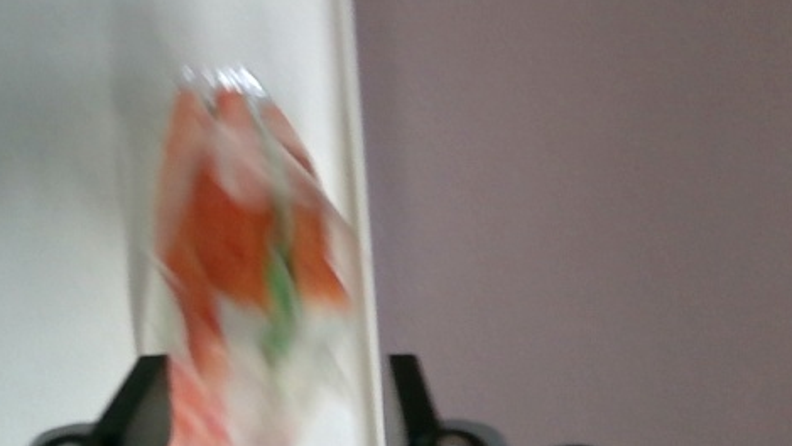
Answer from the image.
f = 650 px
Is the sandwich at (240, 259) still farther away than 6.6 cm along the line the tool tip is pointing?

nope

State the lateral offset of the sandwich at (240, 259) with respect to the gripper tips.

0.014 m to the left or so.

